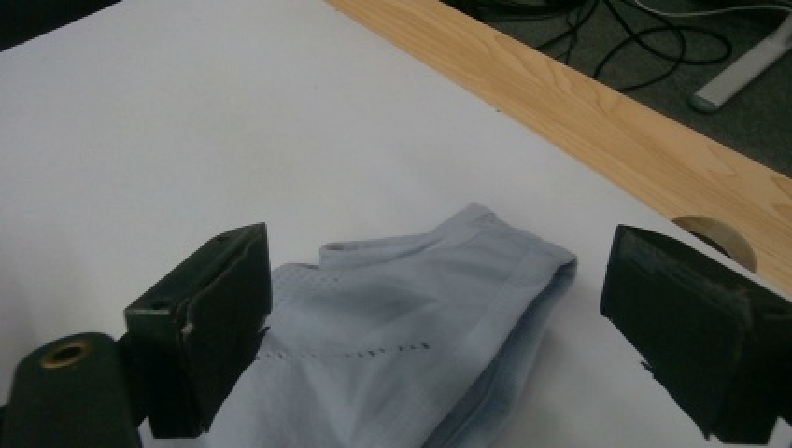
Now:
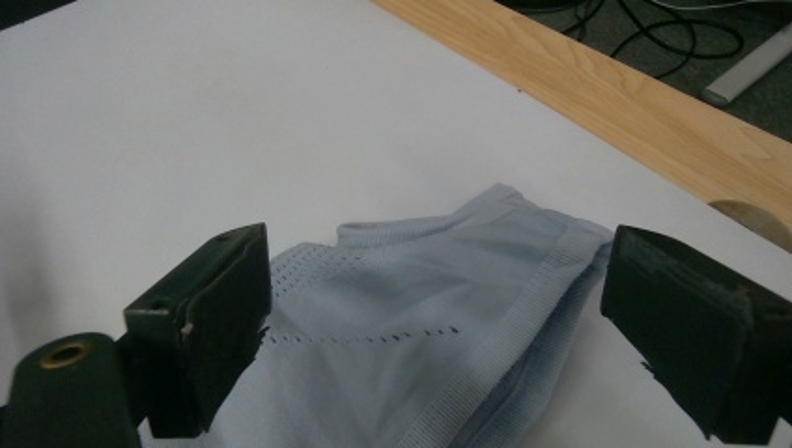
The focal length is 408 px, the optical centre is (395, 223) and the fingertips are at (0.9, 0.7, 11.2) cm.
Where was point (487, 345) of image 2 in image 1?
[454, 360]
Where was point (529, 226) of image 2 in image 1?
[495, 248]
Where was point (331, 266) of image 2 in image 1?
[312, 286]
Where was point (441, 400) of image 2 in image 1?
[411, 412]
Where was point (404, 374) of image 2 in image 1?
[378, 387]
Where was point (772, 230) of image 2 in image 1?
[734, 245]
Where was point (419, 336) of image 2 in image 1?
[393, 352]
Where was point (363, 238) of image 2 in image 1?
[343, 259]
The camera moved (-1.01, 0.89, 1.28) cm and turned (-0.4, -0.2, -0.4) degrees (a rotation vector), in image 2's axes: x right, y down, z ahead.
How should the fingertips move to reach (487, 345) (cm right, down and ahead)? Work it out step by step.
Same point in image 1: (454, 360)
Lens distortion: small
With the camera's turn undone = (454, 360) rotated by (0.4, 0.2, 0.4) degrees = (454, 357)
Parallax in x = 454 - 487 = -33 px
Pixels from centre = 454 - 395 = 59 px
Depth = (focal length * move right - pixels from centre * move ahead) / parallax = (408 * (-1.01) - 59 * 1.28) / (-33) = (-412.08 - 75.52) / (-33) = -487.6 / (-33) = 14.8 cm
Right of the camera = (x - centre x) * depth / focal length = (487 - 395) * 14.8 / 408 = 3.3 cm
Down from the camera = (y - centre y) * depth / focal length = (345 - 223) * 14.8 / 408 = 4.4 cm
From the fingertips = (right, down, depth) - fingertips = (3.3, 4.4, 14.8) - (0.9, 0.7, 11.2) = (2.4, 3.7, 3.6) cm
Between the fingers? no
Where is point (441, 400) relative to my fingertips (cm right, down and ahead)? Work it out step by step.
Same point in image 1: (411, 412)
Lens distortion: small
With the camera's turn undone = (411, 412) rotated by (0.4, 0.2, 0.4) degrees = (411, 409)
Parallax in x = 411 - 441 = -30 px
Pixels from centre = 411 - 395 = 16 px
Depth = (focal length * move right - pixels from centre * move ahead) / parallax = (408 * (-1.01) - 16 * 1.28) / (-30) = (-412.08 - 20.48) / (-30) = -432.56 / (-30) = 14.4 cm
Right of the camera = (x - centre x) * depth / focal length = (441 - 395) * 14.4 / 408 = 1.6 cm
Down from the camera = (y - centre y) * depth / focal length = (400 - 223) * 14.4 / 408 = 6.2 cm
From the fingertips = (right, down, depth) - fingertips = (1.6, 6.2, 14.4) - (0.9, 0.7, 11.2) = (0.7, 5.5, 3.2) cm
Between the fingers? no
